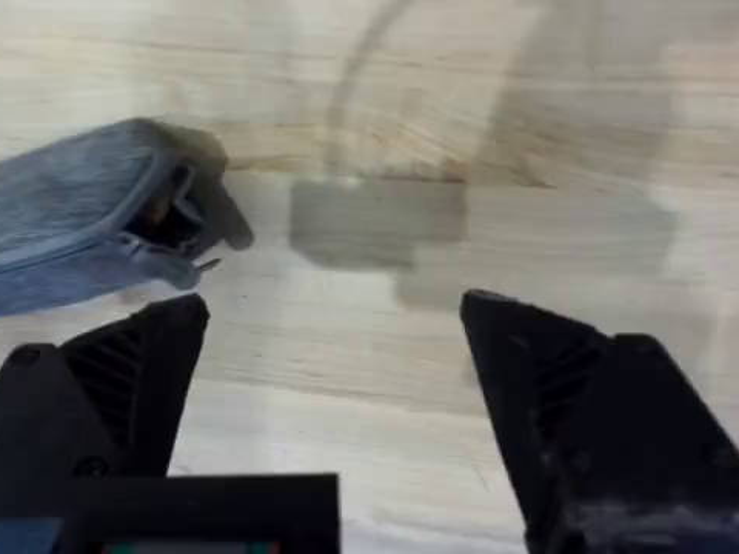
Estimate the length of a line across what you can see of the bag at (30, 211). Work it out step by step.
Physical size: about 8.5 cm
Opposite edges: (22, 155), (45, 309)
Size in the image = sqrt((45 - 22)^2 + (309 - 155)^2) = 156 px
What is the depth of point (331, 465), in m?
0.37
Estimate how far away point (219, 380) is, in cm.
36.4
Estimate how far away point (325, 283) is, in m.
0.33
